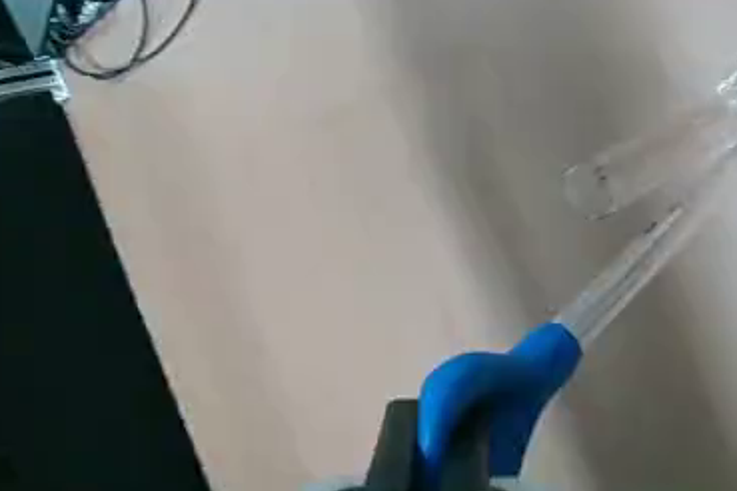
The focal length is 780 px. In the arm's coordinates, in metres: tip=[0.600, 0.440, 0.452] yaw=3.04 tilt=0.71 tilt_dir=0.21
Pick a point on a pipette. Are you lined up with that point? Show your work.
Pipette: pixel (502, 388)
Going straight down, the gripper lands at: (581, 333)
Error right in the picture ≈ 0.008 m (as if seen from straight overhead; perspective puts the point's pixel left of the landing spot)
Error up in the picture ≈ 0.010 m (as if seen from straight overhead; perspective puts the point's pixel below the landing spot)
Picture right, in the arm's axes = (cos(yaw), sin(yaw)) = (cos(3.04), sin(3.04)) = (-0.995, 0.101)
Picture up, in the arm's axes = (-sin(yaw), cos(yaw)) = (-0.101, -0.995)
Move = error right × picture right + error up × picture up = 0.008 × (-0.995, 0.101) + 0.010 × (-0.101, -0.995) = (-0.009, -0.009) m
Target = tip + move = (0.600, 0.440) + (-0.009, -0.009) = (0.591, 0.431) m
Length of the move = √((-0.009)² + (-0.009)²) = 0.013 m
Lined up (within 0.02 m)? 0.013 < 0.02, so yes
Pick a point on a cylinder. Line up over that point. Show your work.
Cylinder: pixel (680, 144)
Going straight down, the gripper lands at: (581, 333)
Error right in the picture ≈ -0.097 m (as if seen from straight overhead; perspective puts the point's pixel right of the landing spot)
Error up in the picture ≈ -0.029 m (as if seen from straight overhead; perspective puts the point's pixel above the landing spot)
Picture right, in the arm's axes = (cos(yaw), sin(yaw)) = (cos(3.04), sin(3.04)) = (-0.995, 0.101)
Picture up, in the arm's axes = (-sin(yaw), cos(yaw)) = (-0.101, -0.995)
Move = error right × picture right + error up × picture up = -0.097 × (-0.995, 0.101) + (-0.029) × (-0.101, -0.995) = (0.099, 0.019) m
Target = tip + move = (0.600, 0.440) + (0.099, 0.019) = (0.699, 0.459) m
Length of the move = √(0.099² + 0.019²) = 0.101 m
Lined up already (within 0.02 m)? 0.101 ≥ 0.02, so no
